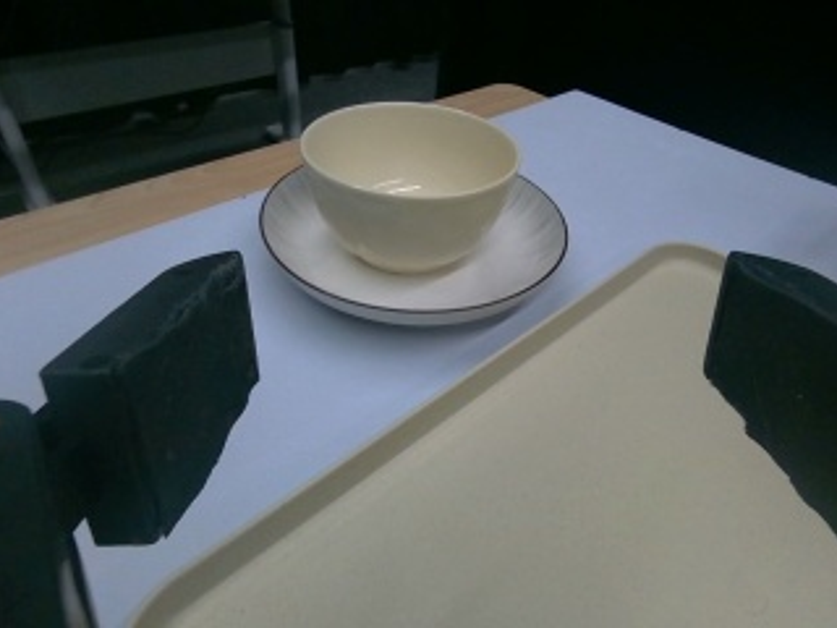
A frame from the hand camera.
I'm curious, is the bowl at (409, 163) narrower than 200 mm? yes
Image question: is the bowl at (409, 163) up or down from the saucer at (469, 291)? up
